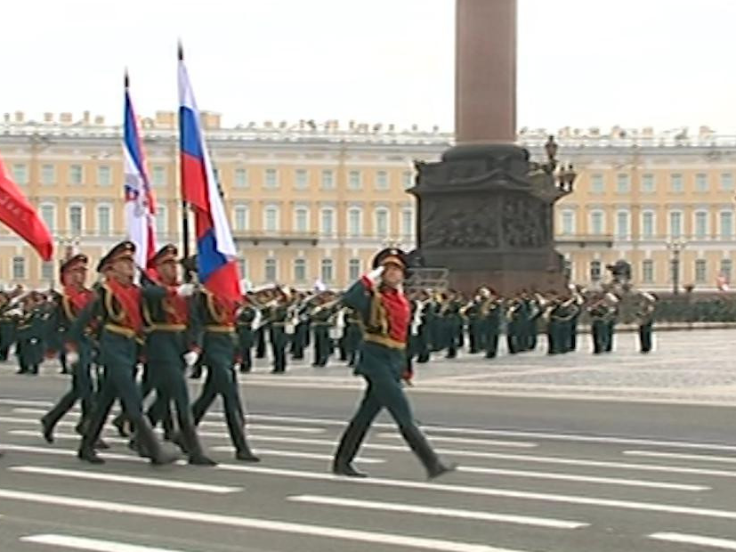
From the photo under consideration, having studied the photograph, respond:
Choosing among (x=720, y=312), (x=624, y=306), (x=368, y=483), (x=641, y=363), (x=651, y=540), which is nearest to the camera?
(x=651, y=540)

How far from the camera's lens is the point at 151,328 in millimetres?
13066

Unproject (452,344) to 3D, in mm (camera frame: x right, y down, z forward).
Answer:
(1449, 1168, 30703)

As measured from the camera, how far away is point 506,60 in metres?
36.1

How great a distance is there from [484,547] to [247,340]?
1854 cm

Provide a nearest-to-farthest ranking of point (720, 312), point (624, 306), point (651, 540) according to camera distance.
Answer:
point (651, 540) → point (624, 306) → point (720, 312)

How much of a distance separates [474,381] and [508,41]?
13.6 metres

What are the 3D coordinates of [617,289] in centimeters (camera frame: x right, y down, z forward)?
(691, 38, 4981)

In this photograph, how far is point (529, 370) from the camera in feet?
87.3

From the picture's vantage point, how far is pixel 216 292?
43.9 feet

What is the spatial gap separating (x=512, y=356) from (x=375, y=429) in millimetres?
15856

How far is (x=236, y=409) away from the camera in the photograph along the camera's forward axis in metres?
13.1

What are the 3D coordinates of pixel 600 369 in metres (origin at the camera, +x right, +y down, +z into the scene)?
(3.51, 1.40, 27.10)

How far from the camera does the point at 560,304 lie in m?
32.5

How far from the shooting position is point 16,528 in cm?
916

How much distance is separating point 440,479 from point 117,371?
2.61 meters

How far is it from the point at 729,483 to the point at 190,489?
3518 millimetres

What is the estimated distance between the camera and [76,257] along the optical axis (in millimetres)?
14976

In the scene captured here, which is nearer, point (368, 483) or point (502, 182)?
point (368, 483)

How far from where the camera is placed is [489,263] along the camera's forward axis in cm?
3706

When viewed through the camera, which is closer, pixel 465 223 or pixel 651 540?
pixel 651 540

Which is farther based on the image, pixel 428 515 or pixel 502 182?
pixel 502 182

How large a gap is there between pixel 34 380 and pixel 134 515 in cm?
1538
